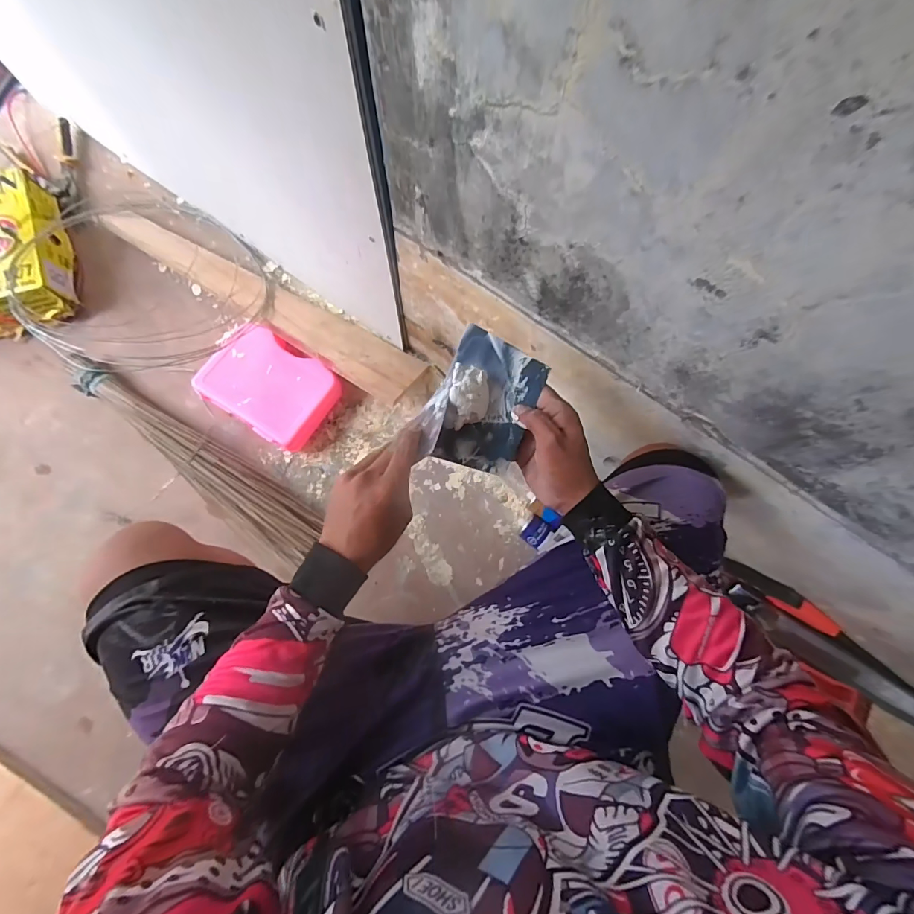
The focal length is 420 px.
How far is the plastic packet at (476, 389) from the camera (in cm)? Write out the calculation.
Edge pixels: (512, 345), (449, 462)
Physical size ≈ 13.9 cm
Apparent size = √((512 - 449)² + (462 - 345)²) = 133 px
Distance = focal length · physical size / apparent size = 420 · 13.9 / 133 = 43.9 cm
